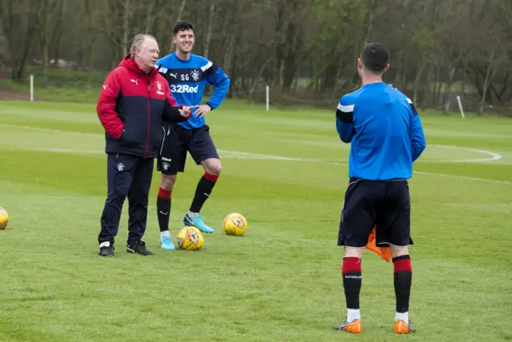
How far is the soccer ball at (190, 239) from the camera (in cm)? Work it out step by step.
Endpoints: (176, 238), (204, 238)
Actual size ≈ 29.0 cm
Apparent size = 204 − 176 = 28 px
Focal length ≈ 970 px
Distance from the camera = focal length × actual size / apparent size = 970 × 29.0 / 28 = 1004.6 cm
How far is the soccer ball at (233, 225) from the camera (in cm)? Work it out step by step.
Endpoints: (223, 224), (247, 224)
Actual size ≈ 29.4 cm
Apparent size = 247 − 223 = 24 px
Distance from the camera = focal length × actual size / apparent size = 970 × 29.4 / 24 = 1188.2 cm
